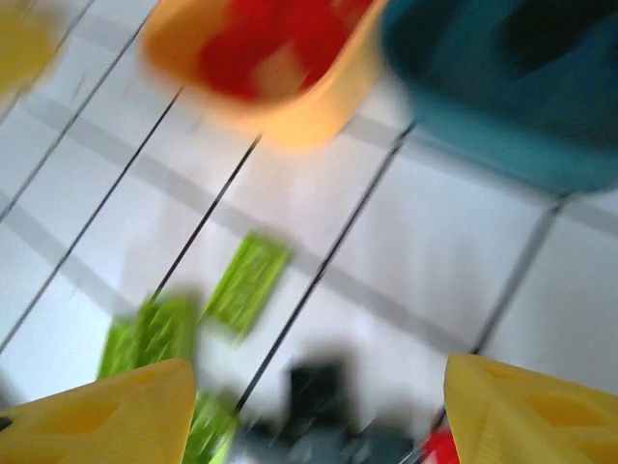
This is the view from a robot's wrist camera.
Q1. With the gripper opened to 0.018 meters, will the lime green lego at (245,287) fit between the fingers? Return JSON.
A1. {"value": false}

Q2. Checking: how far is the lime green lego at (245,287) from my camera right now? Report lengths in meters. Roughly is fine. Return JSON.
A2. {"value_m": 0.24}

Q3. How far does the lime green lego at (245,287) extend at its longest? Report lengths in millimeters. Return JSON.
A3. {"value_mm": 62}

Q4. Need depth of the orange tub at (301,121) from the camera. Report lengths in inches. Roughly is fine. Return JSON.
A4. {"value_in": 9}

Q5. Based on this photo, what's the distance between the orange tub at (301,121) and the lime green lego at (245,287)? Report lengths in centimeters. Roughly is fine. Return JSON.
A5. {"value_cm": 11}

